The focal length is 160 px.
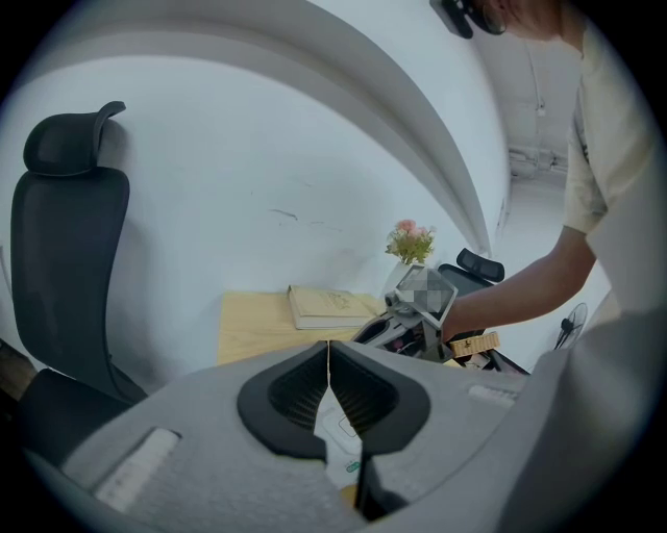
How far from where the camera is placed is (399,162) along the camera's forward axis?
55.6 centimetres

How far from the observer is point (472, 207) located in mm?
956

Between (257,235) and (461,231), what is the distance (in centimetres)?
158.3

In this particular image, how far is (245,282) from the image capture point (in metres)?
0.43

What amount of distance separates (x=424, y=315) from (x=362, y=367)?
6.43 inches

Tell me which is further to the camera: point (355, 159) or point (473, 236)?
point (473, 236)

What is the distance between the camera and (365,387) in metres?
0.06

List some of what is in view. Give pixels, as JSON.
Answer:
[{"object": "pack", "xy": [342, 447]}]

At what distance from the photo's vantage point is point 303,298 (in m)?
0.43

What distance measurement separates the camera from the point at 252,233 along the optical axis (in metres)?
0.40

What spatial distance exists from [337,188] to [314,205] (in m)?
0.10

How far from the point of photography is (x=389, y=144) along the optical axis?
499 millimetres

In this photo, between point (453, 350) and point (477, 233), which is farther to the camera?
point (477, 233)

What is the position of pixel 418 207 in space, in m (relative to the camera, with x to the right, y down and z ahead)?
(0.434, -0.285, 0.717)

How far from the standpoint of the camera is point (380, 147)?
0.49 m

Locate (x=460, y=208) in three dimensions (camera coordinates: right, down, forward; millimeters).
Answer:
(1018, -441, 1019)

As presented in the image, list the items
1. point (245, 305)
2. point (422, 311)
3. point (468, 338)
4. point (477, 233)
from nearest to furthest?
point (422, 311) < point (245, 305) < point (468, 338) < point (477, 233)

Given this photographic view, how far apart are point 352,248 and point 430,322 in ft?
1.41
